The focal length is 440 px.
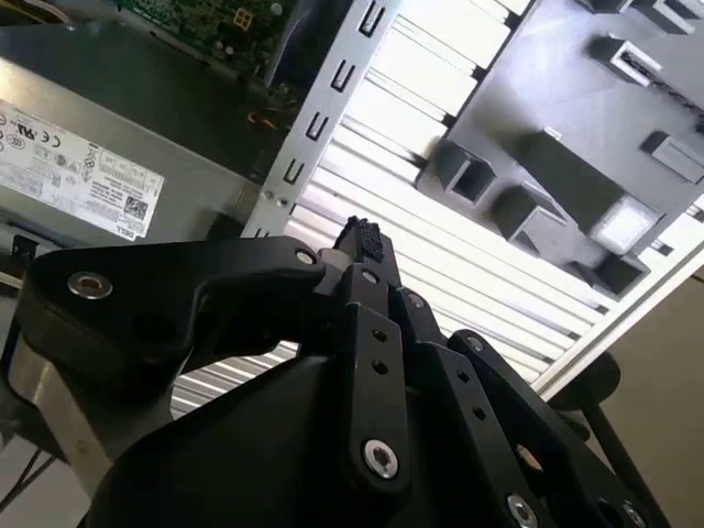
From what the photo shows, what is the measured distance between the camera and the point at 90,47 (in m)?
0.235

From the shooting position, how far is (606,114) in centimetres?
33.0

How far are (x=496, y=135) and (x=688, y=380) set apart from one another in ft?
6.048

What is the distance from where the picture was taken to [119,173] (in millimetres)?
205

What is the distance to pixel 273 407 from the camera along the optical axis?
71 millimetres

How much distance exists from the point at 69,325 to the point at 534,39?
34.2 cm

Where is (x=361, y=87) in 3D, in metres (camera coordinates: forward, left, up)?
(0.329, -0.008, 0.133)

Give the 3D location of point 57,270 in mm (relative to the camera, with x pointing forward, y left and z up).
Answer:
(70, 48, -1)

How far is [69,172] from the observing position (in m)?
0.206

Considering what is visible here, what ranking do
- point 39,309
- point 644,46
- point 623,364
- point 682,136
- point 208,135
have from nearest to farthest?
1. point 39,309
2. point 208,135
3. point 644,46
4. point 682,136
5. point 623,364

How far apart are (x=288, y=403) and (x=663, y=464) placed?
2.491 meters

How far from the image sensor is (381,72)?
1.059 ft

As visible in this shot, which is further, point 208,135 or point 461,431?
point 208,135

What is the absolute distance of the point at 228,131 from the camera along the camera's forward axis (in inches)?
9.46

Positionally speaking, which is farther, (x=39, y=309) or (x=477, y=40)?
(x=477, y=40)

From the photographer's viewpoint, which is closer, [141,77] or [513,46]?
[141,77]

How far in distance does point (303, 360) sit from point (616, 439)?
169.7 cm

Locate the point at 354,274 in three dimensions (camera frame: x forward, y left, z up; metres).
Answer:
(0.113, -0.001, -0.003)

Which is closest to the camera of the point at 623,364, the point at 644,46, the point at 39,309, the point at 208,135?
the point at 39,309

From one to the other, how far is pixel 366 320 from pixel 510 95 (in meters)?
0.296

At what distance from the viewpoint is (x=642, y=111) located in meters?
0.328

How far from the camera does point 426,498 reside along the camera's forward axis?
0.227 feet
